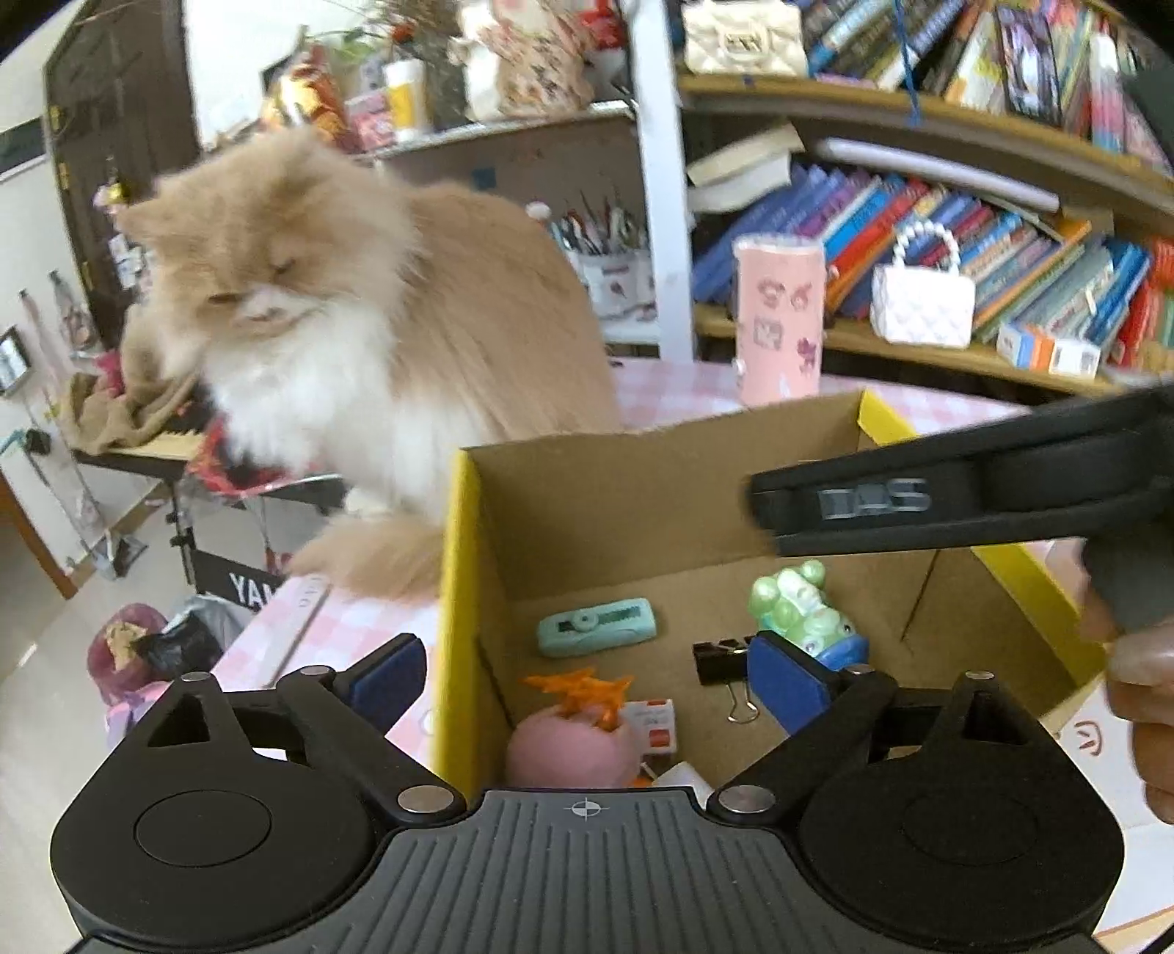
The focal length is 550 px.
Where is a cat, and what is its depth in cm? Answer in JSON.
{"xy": [353, 309], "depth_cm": 28.2}
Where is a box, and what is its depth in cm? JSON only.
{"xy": [661, 514], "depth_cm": 31.9}
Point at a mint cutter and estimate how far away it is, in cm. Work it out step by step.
Position in the image: (595, 626)
Edges: (537, 640), (655, 617)
Size in the image = √((655 - 537)² + (640 - 617)²) = 120 px
Actual size ≈ 6.8 cm
Distance = focal length × actual size / size in the image = 550 × 6.8 / 120 = 31.2 cm
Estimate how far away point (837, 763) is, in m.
0.065
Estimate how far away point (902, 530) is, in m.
0.084
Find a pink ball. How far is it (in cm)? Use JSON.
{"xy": [569, 749], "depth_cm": 19.5}
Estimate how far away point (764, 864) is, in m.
0.047
